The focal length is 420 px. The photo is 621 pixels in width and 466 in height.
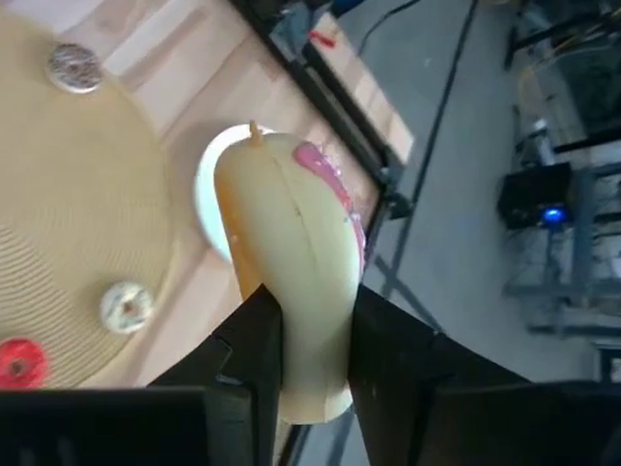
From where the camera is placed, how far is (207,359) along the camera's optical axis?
0.06 m

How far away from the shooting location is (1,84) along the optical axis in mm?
355

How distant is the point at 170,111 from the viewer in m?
0.48

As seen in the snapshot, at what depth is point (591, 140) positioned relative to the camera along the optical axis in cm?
422.7

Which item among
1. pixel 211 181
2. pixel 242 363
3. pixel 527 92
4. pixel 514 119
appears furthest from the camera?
pixel 527 92

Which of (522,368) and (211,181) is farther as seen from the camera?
(522,368)

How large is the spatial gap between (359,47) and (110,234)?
2313 mm

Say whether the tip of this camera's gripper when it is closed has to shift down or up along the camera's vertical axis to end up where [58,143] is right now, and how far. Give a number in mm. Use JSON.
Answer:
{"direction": "up", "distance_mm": 104}

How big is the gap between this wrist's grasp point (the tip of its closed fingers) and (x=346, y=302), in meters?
0.02

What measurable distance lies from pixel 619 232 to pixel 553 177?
1.971ft

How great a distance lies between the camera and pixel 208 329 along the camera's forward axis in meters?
0.48

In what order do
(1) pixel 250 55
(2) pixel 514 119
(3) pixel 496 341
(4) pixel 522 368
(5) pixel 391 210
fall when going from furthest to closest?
(2) pixel 514 119, (4) pixel 522 368, (3) pixel 496 341, (5) pixel 391 210, (1) pixel 250 55

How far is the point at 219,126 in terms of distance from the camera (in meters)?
0.53

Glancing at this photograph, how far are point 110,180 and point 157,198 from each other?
0.05m

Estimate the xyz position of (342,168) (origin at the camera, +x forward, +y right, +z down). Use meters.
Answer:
(0.708, 0.051, -0.107)

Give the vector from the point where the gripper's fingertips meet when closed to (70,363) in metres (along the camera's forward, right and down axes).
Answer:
(0.257, -0.220, 0.100)

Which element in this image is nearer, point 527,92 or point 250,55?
point 250,55

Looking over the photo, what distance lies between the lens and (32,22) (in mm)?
382

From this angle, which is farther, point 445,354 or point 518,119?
point 518,119

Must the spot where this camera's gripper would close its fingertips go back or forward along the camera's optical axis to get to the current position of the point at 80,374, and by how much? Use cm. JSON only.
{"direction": "forward", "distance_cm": 26.2}

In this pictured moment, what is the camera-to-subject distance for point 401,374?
0.223 ft

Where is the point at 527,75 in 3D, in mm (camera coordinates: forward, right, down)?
(4622, 2290, -1671)

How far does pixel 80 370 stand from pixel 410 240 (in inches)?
90.82

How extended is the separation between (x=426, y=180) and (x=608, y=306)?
1756 mm

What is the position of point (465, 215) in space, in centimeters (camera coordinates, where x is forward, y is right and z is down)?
(312.4, 110.5, -12.8)

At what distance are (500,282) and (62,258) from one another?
3518 mm

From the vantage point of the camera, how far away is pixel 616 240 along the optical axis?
130.59 inches
